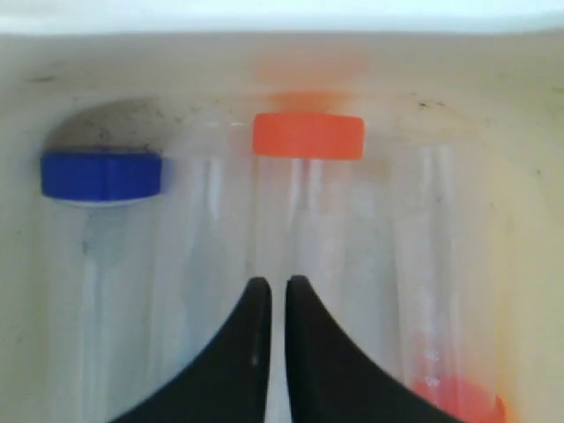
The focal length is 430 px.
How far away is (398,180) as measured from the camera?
146 mm

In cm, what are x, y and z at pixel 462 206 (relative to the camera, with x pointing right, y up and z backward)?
(6.1, -0.4, -14.7)

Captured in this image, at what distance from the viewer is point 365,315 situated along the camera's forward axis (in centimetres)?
15.1

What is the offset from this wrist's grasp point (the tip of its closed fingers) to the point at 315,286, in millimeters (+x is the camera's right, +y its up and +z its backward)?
(12, 0, -29)

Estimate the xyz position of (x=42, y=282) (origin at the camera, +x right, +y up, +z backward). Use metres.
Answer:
(-0.076, -0.029, -0.141)

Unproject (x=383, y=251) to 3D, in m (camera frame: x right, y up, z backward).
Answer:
(0.035, -0.020, -0.148)

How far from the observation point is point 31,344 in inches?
5.56

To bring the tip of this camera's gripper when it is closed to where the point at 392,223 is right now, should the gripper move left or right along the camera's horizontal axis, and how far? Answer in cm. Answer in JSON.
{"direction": "right", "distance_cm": 3.8}

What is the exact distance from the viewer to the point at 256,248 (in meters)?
0.147

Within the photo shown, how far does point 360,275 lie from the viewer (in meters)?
0.149

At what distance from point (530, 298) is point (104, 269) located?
0.143 meters

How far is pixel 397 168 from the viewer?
0.145 metres

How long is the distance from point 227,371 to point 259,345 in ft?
0.035

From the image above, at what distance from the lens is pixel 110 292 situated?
0.148 m

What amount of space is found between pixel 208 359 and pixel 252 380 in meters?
0.011

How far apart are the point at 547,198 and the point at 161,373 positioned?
0.141 metres

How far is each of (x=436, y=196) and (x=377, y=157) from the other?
0.024 metres

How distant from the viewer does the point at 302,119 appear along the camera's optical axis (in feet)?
0.401

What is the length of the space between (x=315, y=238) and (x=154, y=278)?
0.057 meters

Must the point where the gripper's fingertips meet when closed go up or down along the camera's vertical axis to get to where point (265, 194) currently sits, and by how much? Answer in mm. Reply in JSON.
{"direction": "up", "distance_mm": 32}

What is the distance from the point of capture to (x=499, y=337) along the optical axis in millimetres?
150

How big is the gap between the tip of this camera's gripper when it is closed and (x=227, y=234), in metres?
0.036
